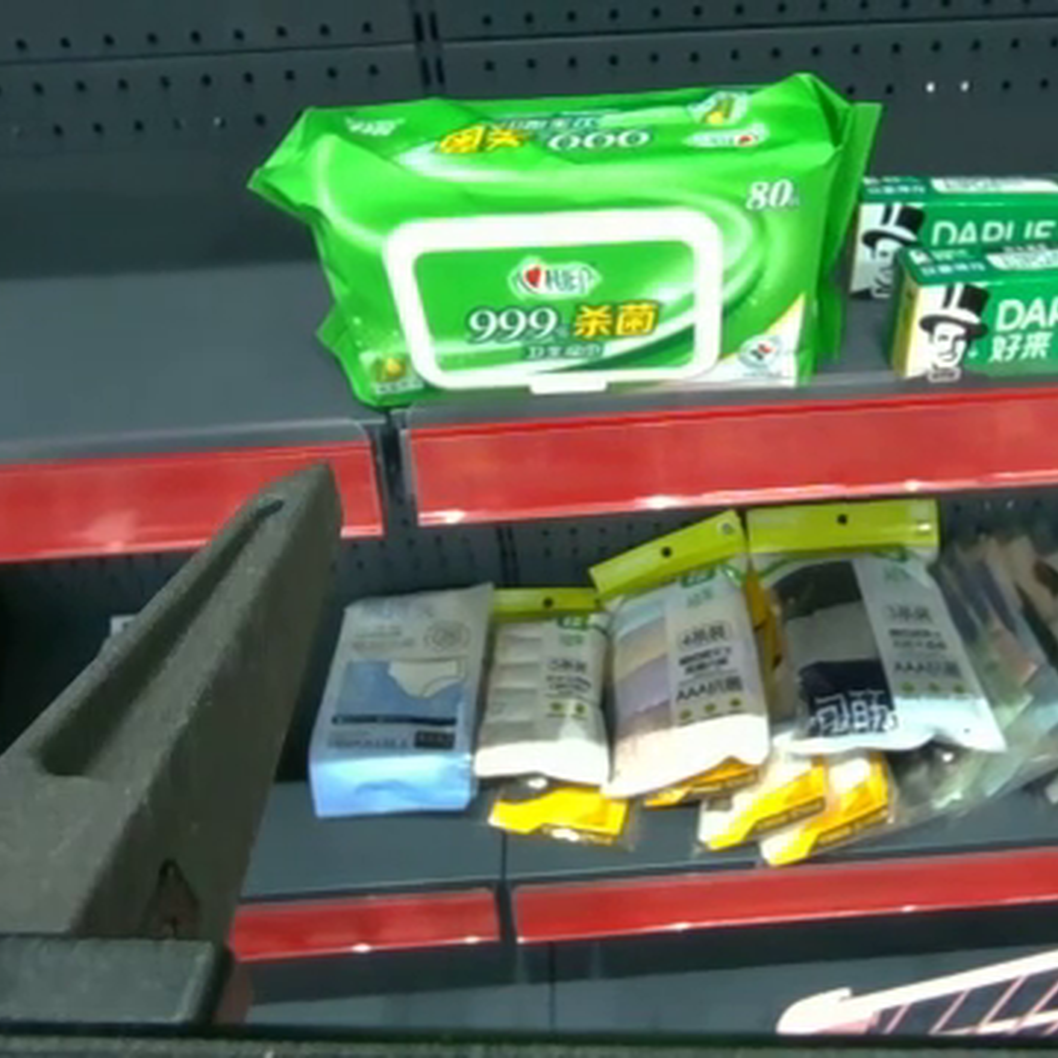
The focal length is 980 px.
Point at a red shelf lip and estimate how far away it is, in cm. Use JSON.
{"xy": [977, 439], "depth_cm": 40.3}
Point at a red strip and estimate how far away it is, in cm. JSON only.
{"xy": [121, 504], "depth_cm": 38.4}
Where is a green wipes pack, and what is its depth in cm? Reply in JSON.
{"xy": [580, 245], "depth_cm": 32.5}
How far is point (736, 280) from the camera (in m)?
0.342
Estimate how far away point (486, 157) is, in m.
0.325
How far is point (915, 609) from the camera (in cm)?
75.5
